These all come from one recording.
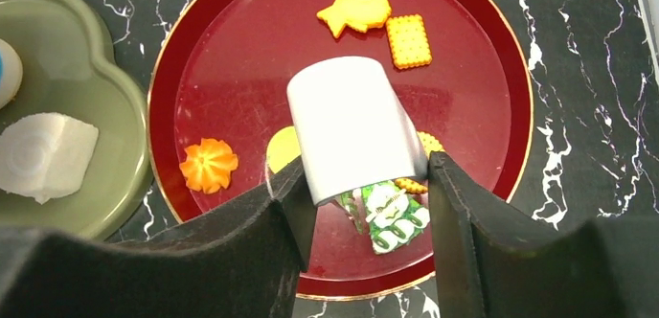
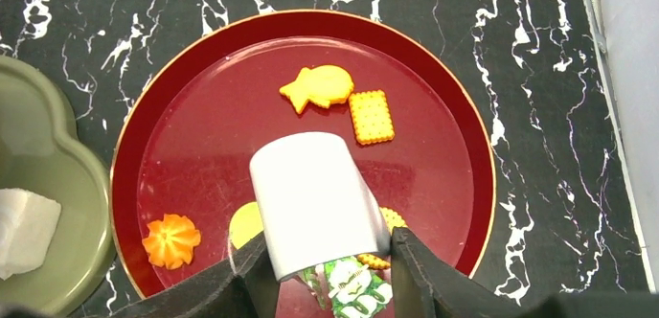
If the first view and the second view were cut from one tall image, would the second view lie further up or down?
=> up
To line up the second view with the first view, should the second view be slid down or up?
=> up
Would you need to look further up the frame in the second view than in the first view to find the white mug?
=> no
